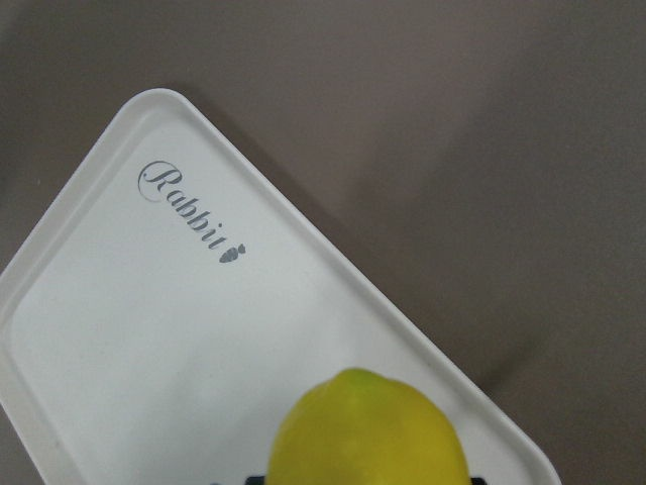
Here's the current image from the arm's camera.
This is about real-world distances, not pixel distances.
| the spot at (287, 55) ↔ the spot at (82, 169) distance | 0.14 meters |
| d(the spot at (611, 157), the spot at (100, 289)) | 0.28 meters |
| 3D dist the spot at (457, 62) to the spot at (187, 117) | 0.15 meters |
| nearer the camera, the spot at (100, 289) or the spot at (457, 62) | the spot at (457, 62) |
